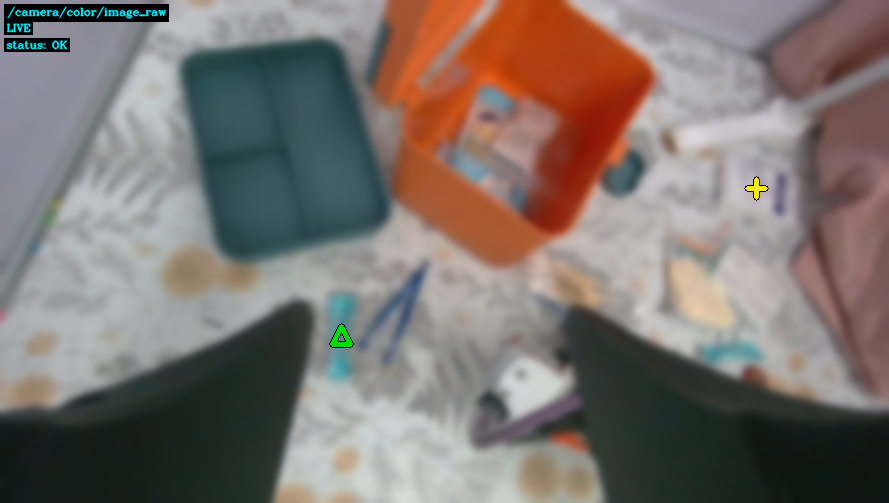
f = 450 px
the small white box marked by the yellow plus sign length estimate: 10.2 centimeters
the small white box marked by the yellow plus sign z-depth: 53.5 centimeters
